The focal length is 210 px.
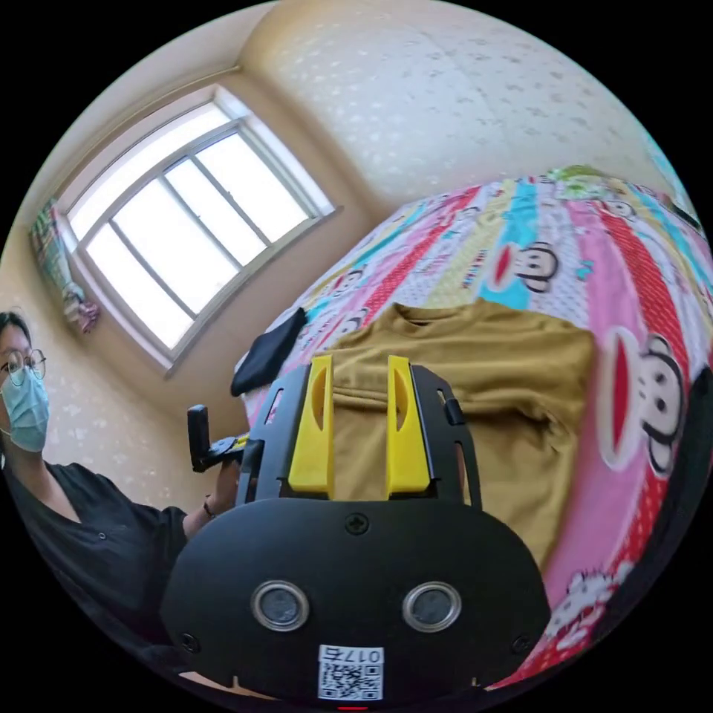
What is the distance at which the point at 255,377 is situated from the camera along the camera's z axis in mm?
688

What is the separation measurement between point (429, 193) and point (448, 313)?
57.99 inches

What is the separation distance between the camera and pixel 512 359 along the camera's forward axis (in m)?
0.26

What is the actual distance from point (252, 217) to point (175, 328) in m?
1.14

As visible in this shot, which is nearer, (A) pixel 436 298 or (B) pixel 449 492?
(B) pixel 449 492

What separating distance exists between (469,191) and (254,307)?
1706mm

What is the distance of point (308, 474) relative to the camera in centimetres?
6.3

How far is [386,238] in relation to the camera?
102.9 cm

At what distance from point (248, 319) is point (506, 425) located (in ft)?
5.53

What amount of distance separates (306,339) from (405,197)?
1.53 meters

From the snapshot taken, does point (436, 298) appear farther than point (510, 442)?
Yes

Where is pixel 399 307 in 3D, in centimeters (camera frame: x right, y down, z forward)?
(9.6, -12.5, 46.1)

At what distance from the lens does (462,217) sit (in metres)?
0.70

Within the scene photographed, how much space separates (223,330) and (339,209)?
1.46m

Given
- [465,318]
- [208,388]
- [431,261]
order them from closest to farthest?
1. [465,318]
2. [431,261]
3. [208,388]

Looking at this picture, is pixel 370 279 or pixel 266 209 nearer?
pixel 370 279

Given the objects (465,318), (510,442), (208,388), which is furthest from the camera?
(208,388)

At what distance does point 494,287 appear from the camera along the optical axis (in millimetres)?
378

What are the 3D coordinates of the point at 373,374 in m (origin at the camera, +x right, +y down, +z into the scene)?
(0.029, 0.022, 0.373)

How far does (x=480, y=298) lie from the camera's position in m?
0.35

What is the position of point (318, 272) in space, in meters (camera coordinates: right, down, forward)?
(-0.329, -0.762, 1.652)

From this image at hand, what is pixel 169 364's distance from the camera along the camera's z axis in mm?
1224

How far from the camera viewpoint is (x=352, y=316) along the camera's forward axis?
0.66m
